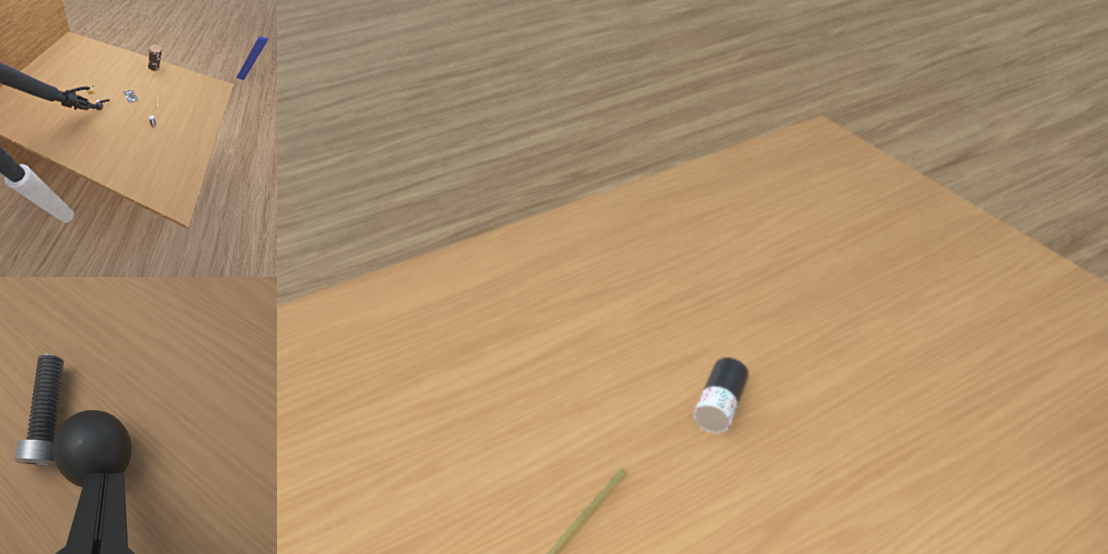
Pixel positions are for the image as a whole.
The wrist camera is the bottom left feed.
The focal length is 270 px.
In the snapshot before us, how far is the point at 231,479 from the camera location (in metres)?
0.146

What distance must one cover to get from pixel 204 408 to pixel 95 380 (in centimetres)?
6.8

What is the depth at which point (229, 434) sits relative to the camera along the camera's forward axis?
0.152 metres

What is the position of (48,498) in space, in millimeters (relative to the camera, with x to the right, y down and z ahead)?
(-52, 48, 156)

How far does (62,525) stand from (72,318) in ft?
0.434

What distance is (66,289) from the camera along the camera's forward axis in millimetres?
193

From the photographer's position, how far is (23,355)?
183 mm

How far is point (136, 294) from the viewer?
18.4 centimetres

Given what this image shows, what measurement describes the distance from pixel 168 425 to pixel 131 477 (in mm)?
36

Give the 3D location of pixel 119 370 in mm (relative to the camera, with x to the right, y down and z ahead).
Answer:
(-12, -28, 171)

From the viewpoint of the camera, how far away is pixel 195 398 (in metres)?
0.160

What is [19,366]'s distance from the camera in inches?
7.15

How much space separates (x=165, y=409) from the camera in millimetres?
161
